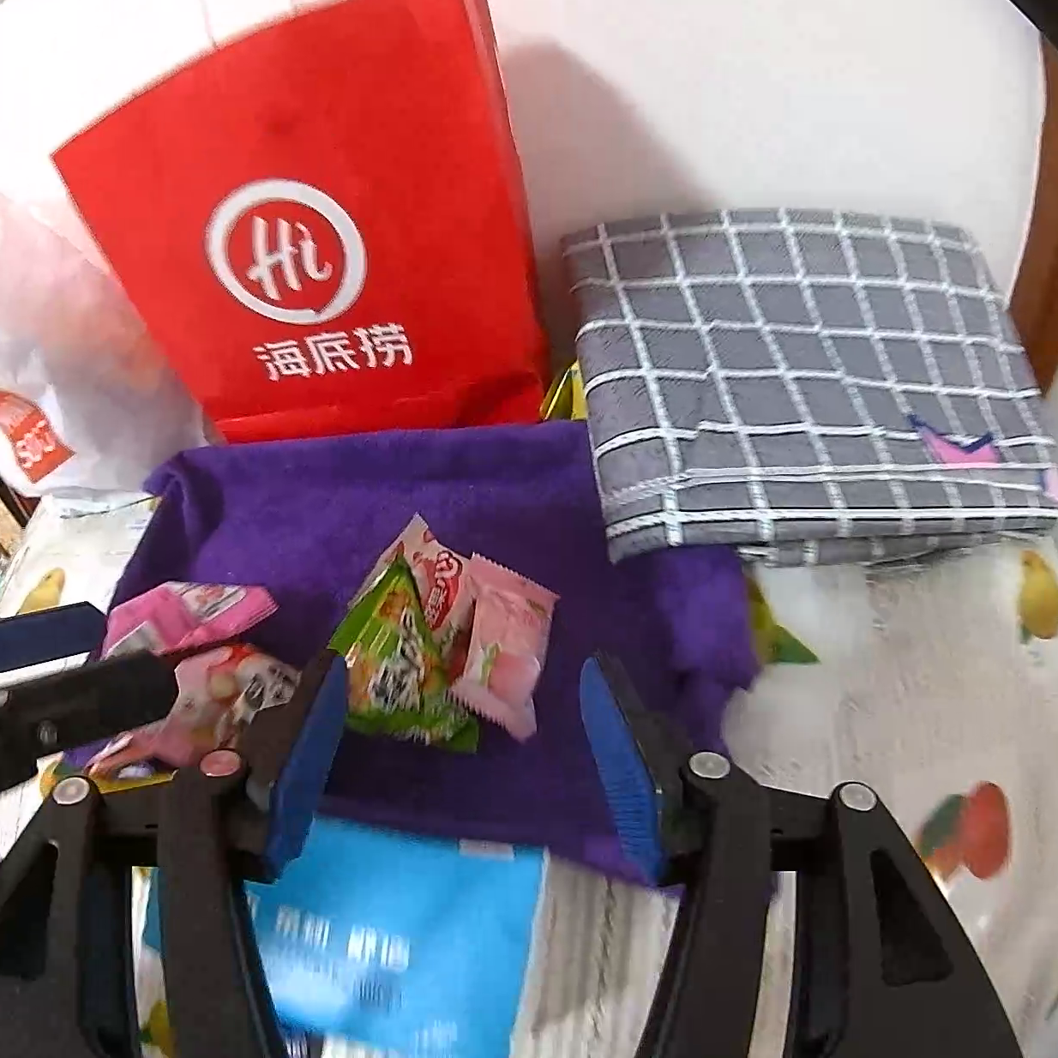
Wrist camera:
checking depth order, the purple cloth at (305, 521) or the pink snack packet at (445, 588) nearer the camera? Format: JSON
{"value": "pink snack packet"}
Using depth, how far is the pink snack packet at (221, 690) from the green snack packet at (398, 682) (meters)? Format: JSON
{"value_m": 0.072}
